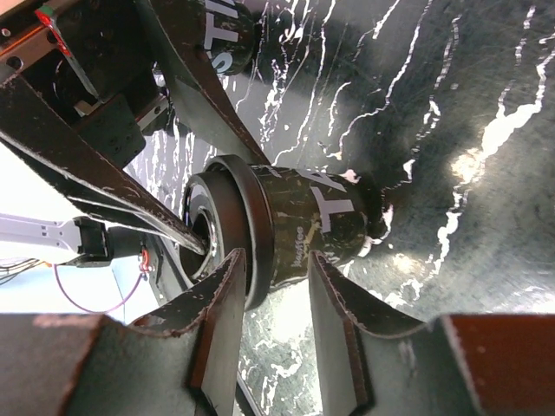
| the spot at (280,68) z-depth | 29.3 cm |
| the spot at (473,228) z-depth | 17.6 cm |
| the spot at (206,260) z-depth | 18.8 cm |
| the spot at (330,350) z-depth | 8.1 cm |
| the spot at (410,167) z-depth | 20.2 cm |
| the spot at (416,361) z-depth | 3.9 cm |
